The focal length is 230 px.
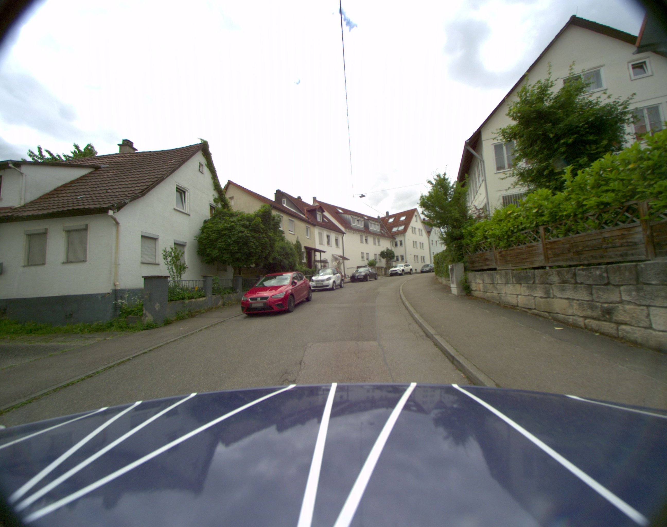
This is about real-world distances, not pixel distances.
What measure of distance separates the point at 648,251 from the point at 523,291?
84.3 inches

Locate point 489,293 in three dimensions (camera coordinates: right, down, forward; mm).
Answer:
(4401, 791, 6652)

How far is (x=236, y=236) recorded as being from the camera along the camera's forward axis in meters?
11.1

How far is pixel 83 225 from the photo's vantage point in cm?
781

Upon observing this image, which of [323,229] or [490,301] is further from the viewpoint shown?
[323,229]

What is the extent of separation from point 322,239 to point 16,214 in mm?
20022

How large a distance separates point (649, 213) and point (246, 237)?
11.5 metres

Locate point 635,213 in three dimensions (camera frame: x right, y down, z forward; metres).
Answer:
(4.37, -0.75, 3.40)

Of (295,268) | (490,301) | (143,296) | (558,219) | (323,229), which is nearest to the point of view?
(558,219)

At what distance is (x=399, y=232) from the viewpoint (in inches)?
1709

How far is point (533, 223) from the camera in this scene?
524cm

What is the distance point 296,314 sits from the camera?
8.50m

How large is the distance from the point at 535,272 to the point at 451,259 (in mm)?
3832

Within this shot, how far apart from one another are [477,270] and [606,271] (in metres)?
4.10

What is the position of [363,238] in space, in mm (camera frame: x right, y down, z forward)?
(4490, -4290, 37070)

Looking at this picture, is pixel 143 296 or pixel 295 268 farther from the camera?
pixel 295 268

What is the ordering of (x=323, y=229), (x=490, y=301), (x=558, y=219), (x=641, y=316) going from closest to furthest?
1. (x=641, y=316)
2. (x=558, y=219)
3. (x=490, y=301)
4. (x=323, y=229)

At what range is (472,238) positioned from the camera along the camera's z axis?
311 inches

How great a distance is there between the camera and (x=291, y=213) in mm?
20502

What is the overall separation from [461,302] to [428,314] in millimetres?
1809

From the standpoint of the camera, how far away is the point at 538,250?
521cm

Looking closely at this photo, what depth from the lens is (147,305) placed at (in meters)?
7.23

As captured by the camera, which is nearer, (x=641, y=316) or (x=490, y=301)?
(x=641, y=316)
